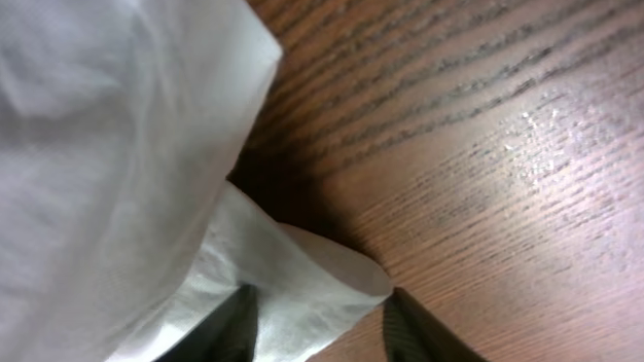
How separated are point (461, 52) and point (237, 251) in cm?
7.0

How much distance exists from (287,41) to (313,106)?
1.4 centimetres

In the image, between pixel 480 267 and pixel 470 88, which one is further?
pixel 480 267

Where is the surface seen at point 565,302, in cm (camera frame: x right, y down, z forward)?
(7.6, 3.8, 10.4)

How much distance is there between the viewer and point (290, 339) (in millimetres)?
99

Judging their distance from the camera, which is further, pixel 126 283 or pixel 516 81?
pixel 126 283

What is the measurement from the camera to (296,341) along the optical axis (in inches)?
3.91

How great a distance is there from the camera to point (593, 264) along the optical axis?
3.79 inches

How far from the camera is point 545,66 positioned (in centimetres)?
6.9

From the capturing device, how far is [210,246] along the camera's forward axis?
0.087 m

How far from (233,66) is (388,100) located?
34 millimetres

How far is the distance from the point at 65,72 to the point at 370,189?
0.071m

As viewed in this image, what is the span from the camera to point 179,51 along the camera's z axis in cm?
6.7

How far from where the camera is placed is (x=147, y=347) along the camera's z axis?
0.351 ft

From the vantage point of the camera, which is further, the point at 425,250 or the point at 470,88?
the point at 425,250

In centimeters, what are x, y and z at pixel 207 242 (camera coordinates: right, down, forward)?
(-3.0, 1.6, 8.7)

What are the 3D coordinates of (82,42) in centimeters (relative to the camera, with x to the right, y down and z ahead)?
(-4.6, -2.7, 6.4)

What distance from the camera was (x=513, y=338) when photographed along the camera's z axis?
0.112 meters

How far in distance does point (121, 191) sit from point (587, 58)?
0.108m

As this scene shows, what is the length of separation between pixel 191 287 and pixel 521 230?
9.2cm

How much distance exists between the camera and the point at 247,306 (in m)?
0.086
